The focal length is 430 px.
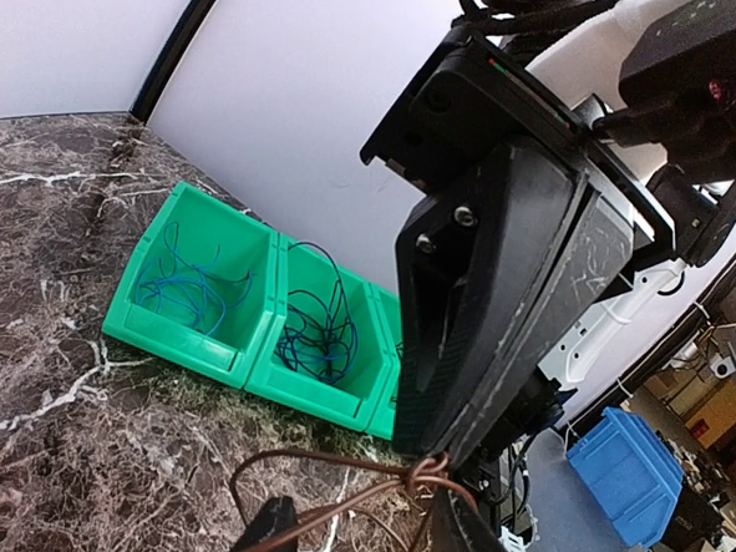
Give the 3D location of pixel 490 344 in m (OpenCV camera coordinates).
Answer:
(0.027, 0.015, 0.091)

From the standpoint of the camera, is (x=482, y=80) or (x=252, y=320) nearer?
(x=482, y=80)

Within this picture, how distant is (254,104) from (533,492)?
74.1 cm

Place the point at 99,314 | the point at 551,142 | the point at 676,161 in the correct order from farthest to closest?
the point at 99,314 → the point at 551,142 → the point at 676,161

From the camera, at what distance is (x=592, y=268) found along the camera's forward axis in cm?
9.8

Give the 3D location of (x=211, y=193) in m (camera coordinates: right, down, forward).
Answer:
(-0.234, -0.124, 0.604)

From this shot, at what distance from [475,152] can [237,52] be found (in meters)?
0.687

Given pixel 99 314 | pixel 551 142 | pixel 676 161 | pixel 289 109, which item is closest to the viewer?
pixel 676 161

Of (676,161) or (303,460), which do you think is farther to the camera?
(303,460)

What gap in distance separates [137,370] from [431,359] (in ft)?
0.897

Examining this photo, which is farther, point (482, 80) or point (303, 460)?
point (303, 460)

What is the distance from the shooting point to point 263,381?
0.324 m

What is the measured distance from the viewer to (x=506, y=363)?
0.300ft

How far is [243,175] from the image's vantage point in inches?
27.93

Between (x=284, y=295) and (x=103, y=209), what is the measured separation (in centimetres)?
24.2

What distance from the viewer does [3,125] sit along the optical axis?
373 mm

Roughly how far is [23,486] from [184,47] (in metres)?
0.735

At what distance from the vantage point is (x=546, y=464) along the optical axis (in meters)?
0.588

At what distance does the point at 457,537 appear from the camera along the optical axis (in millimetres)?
69

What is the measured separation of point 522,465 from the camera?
517 mm

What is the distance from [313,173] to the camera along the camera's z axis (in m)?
0.684

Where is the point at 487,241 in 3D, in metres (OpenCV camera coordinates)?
(0.028, -0.008, 0.096)
